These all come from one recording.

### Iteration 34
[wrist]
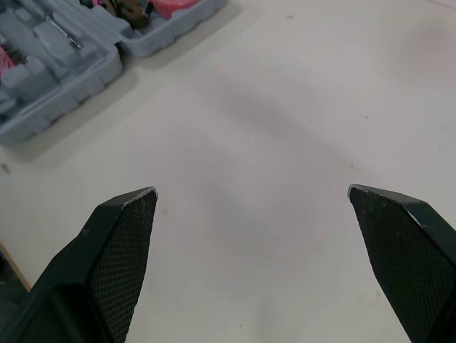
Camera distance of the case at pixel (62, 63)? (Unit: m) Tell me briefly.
The camera is 0.240 m from the case at pixel (62, 63).
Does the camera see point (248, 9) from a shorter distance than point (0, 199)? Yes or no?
no
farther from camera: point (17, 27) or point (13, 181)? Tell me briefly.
Point (17, 27).
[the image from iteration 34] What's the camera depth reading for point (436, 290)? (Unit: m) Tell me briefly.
About 0.060 m from the camera.

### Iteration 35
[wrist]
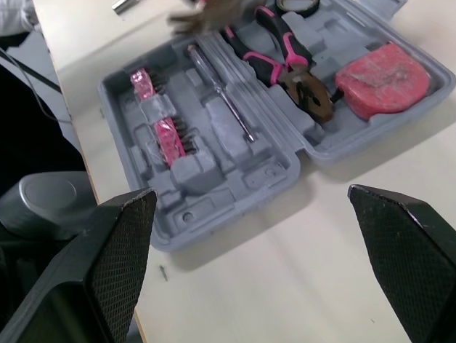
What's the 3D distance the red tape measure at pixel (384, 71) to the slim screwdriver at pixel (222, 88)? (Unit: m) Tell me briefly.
Close to 0.131 m.
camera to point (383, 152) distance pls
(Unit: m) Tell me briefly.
Around 0.207 m.
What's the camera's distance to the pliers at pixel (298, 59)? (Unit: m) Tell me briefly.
About 0.241 m from the camera.
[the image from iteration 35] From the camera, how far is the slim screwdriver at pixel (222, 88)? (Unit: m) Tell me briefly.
Maybe 0.253 m.

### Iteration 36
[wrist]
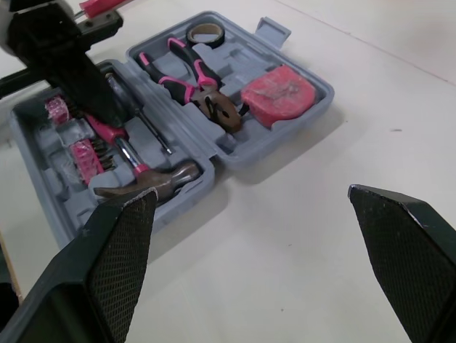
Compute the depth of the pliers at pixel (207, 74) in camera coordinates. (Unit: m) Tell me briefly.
It's 0.277 m away.
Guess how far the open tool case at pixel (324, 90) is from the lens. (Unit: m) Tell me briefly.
About 0.252 m from the camera.
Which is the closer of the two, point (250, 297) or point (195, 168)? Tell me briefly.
Point (250, 297) is nearer the lens.

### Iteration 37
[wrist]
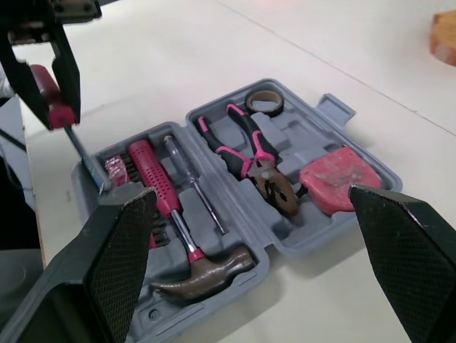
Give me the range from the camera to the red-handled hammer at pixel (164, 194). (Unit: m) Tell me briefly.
Somewhere near 0.253 m.
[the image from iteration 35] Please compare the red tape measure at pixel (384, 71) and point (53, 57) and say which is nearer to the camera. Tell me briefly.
Should be the red tape measure at pixel (384, 71).
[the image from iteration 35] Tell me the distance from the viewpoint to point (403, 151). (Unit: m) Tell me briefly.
Roughly 0.206 m.
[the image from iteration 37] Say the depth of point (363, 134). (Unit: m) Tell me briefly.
Somewhere near 0.297 m.
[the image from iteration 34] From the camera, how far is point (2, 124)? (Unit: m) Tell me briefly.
It's roughly 0.225 m from the lens.
